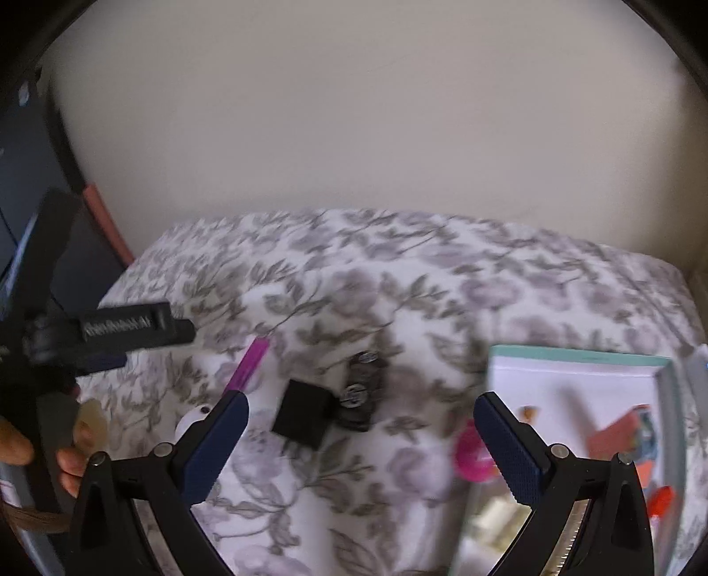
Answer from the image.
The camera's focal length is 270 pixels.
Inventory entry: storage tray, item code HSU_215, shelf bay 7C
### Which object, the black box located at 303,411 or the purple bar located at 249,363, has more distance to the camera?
the purple bar

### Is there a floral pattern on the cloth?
Yes, the cloth is printed with flowers and leaves.

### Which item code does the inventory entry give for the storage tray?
The item code is HSU_215.

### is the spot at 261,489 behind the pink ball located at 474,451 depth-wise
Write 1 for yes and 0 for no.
1

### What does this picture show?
A black two-fingered gripper is held over a bed-like surface with a floral cloth, where a few small objects lie beside a tray holding more items.

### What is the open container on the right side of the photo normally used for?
Holding or carrying small items

